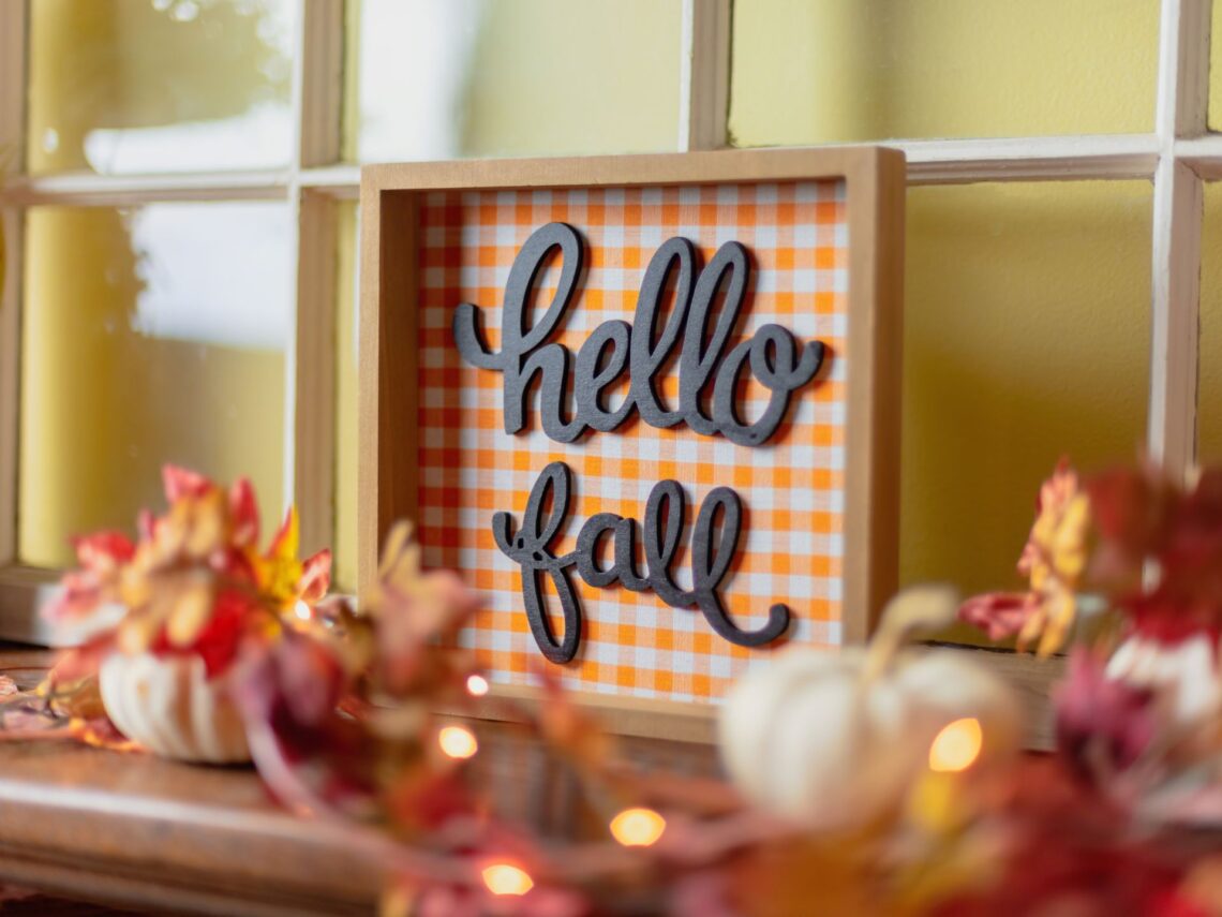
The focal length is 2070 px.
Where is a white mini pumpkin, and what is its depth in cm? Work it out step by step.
Location: (854, 726)
Edge pixels: (725, 760), (1009, 684)
Apparent size = √((1009 - 725)² + (760 - 684)²) = 294 px
True size ≈ 8.2 cm
Distance from the camera = focal length × true size / apparent size = 2070 × 8.2 / 294 = 57.7 cm
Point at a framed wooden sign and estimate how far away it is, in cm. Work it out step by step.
Location: (638, 408)
Edge pixels: (506, 163), (770, 652)
Apparent size = √((770 - 506)² + (652 - 163)²) = 556 px
True size ≈ 19.8 cm
Distance from the camera = focal length × true size / apparent size = 2070 × 19.8 / 556 = 73.7 cm
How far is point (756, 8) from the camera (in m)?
0.810
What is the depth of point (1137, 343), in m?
0.759
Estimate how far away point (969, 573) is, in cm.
78.2
